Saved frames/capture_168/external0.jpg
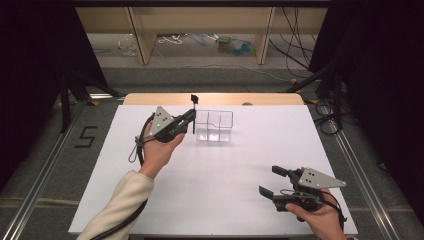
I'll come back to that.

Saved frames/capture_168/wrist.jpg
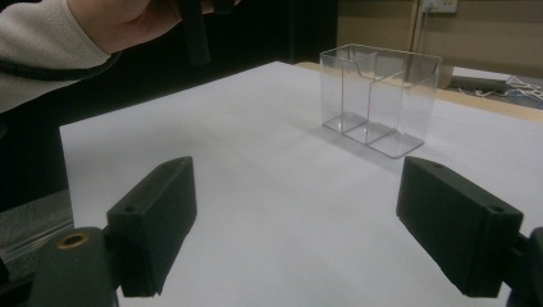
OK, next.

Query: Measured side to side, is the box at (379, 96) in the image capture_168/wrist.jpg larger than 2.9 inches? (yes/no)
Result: yes
